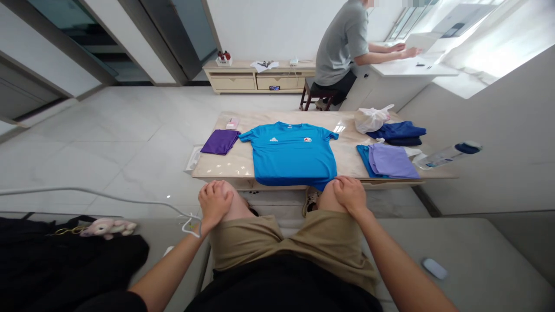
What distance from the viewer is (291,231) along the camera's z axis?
580 millimetres

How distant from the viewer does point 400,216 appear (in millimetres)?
932

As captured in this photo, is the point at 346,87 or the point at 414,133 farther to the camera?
the point at 346,87

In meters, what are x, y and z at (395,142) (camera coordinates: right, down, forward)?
(0.713, -0.109, 0.797)

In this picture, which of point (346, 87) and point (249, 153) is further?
point (346, 87)

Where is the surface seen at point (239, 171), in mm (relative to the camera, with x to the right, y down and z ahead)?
(-805, 452, 3024)

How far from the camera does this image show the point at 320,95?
4.793ft

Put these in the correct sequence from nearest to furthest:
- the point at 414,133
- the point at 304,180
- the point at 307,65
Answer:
the point at 304,180 → the point at 414,133 → the point at 307,65

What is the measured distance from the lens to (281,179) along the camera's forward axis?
672 millimetres

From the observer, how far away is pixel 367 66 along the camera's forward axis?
3.159 ft

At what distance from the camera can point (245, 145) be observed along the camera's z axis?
804 millimetres

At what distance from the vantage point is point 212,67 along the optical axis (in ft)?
5.65

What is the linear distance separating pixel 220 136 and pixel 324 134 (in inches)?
25.91

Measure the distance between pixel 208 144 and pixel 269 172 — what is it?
0.43m

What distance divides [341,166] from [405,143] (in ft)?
1.52

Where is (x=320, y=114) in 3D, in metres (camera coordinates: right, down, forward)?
(0.364, -0.453, 1.091)

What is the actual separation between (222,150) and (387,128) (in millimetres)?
996

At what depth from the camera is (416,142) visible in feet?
2.61

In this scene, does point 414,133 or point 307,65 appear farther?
point 307,65

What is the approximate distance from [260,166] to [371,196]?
3.101 feet

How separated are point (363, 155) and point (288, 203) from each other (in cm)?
67.0

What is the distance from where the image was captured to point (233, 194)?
50.2 centimetres

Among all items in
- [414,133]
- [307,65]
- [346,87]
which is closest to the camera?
[414,133]
